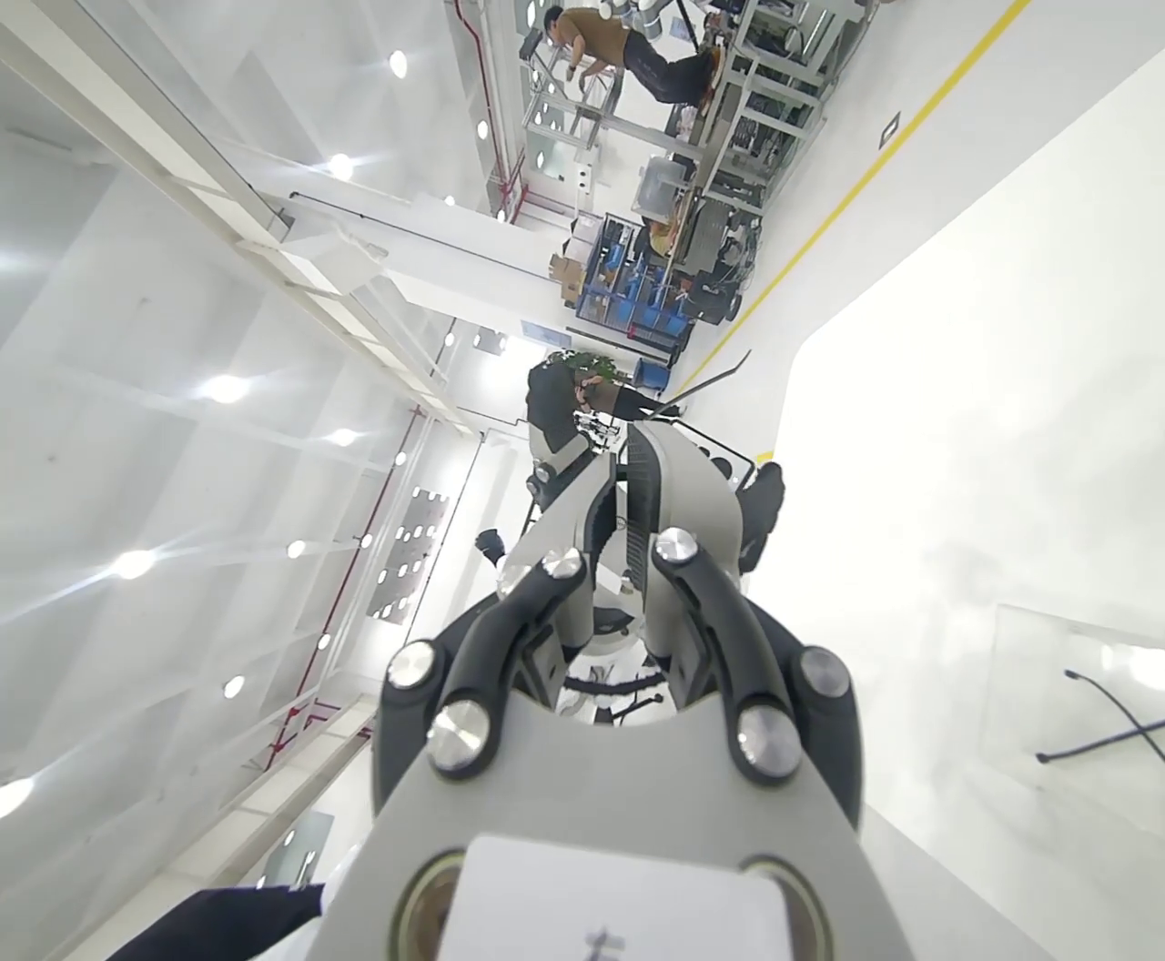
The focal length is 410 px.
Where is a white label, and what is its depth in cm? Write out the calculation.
Pixel: (528, 899)
Edge pixels: (454, 898), (783, 898)
Size in pixels = 783 - 454 = 329 px
Physical size ≈ 3.7 cm
Distance = focal length × physical size / size in pixels = 410 × 3.7 / 329 = 4.6 cm
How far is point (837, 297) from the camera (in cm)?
205.9
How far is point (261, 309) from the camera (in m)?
3.662
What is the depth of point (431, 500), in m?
6.156
